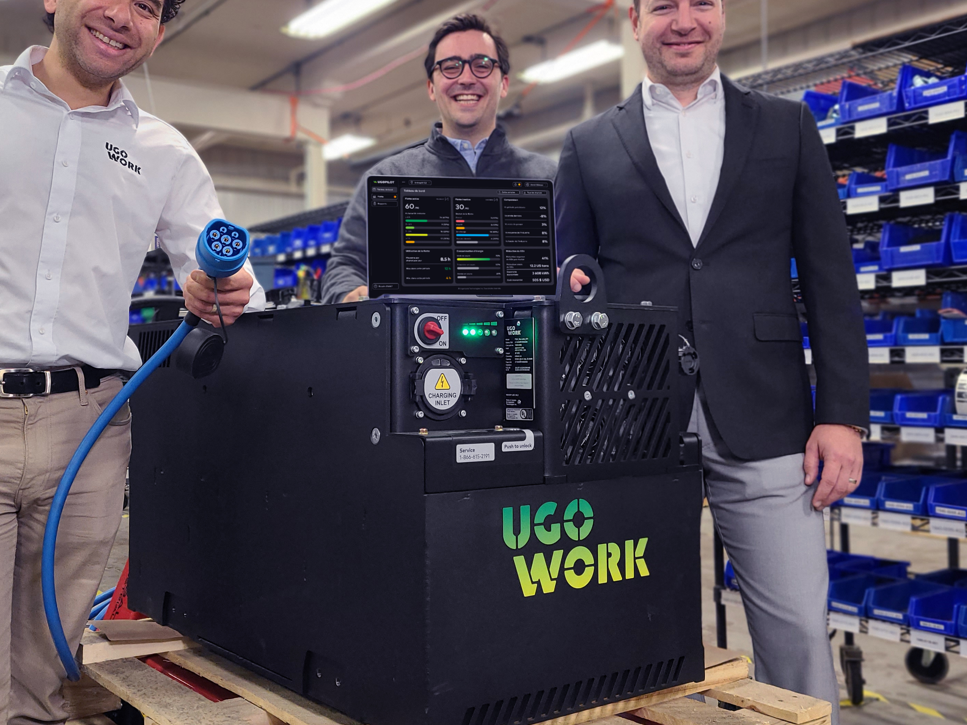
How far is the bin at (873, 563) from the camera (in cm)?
274.3
